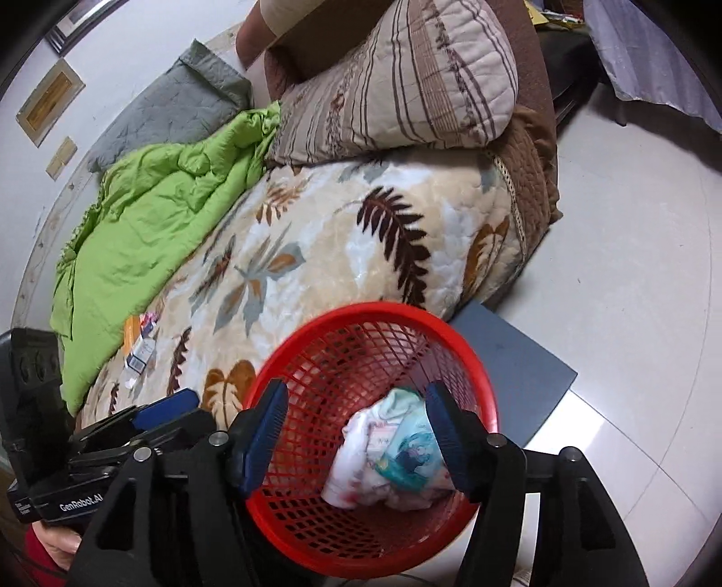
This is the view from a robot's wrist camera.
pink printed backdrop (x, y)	not in the image
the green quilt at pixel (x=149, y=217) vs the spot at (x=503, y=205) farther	green quilt at pixel (x=149, y=217)
